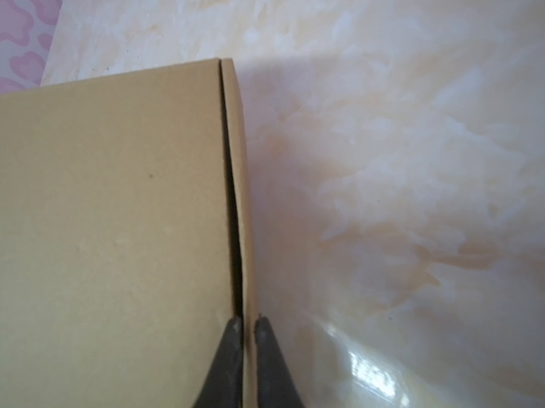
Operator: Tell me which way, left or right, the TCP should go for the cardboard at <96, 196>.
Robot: Left
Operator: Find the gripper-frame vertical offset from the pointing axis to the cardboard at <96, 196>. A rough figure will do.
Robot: Up: 4 centimeters
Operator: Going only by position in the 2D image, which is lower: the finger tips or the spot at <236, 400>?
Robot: The spot at <236, 400>
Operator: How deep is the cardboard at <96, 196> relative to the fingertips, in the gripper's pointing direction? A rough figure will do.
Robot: 4 centimeters
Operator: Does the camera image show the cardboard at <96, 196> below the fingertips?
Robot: No
